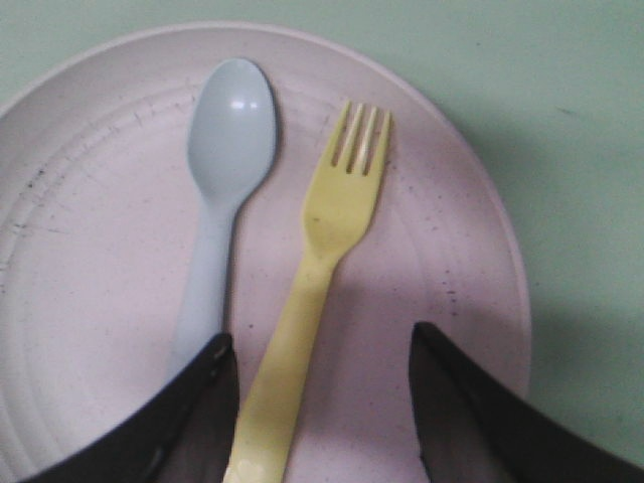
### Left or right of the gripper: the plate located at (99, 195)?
Left

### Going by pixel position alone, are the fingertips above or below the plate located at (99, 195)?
Below

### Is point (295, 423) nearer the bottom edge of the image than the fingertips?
Yes

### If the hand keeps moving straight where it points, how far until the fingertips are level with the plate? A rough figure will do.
80mm

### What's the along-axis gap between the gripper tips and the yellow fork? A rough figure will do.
81mm

